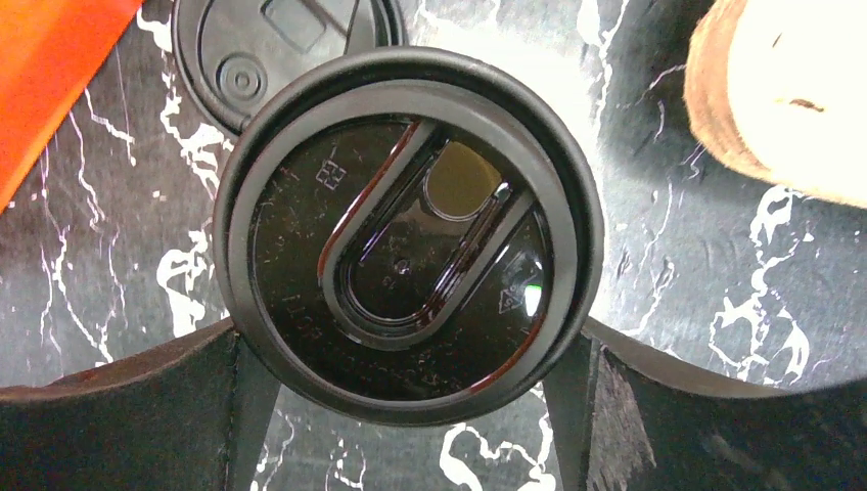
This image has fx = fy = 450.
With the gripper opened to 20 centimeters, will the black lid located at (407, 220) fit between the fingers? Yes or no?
Yes.
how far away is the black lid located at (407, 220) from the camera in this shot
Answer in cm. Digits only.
9.8
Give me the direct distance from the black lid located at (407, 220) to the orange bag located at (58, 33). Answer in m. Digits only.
0.166
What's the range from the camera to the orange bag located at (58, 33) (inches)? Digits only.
6.4
